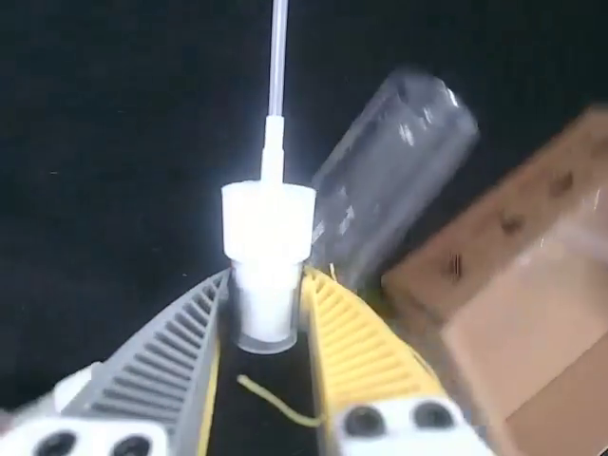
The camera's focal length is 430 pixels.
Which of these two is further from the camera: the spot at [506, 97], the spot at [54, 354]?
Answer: The spot at [506, 97].
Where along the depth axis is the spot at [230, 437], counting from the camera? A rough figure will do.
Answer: About 0.22 meters.
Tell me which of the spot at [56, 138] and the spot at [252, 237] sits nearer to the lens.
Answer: The spot at [252, 237].
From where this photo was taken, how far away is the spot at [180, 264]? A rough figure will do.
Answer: About 0.19 meters.
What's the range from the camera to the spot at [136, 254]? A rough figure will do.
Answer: About 0.19 meters.
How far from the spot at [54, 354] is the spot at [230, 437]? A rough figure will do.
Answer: About 0.09 meters.
